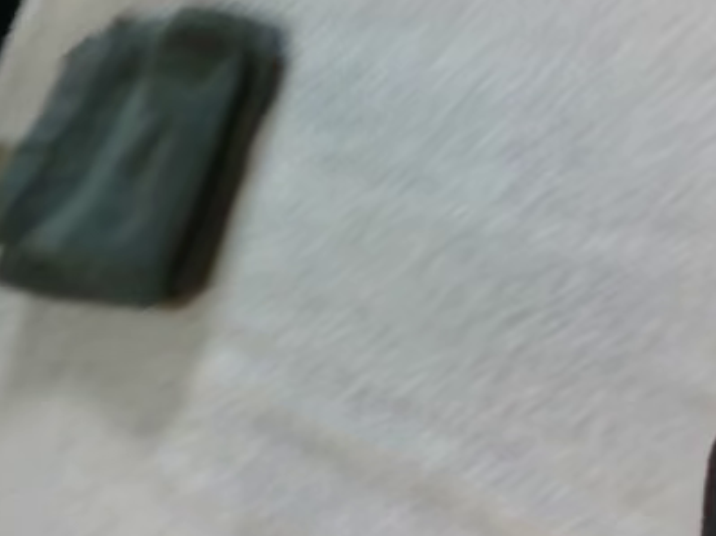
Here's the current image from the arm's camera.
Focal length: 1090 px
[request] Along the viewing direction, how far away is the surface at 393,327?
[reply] The depth is 48.1cm.
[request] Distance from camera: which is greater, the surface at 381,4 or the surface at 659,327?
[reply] That would be the surface at 381,4.
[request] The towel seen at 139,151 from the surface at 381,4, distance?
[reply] They're about 14.6cm apart.
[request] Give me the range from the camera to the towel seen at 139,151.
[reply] 56.9cm.
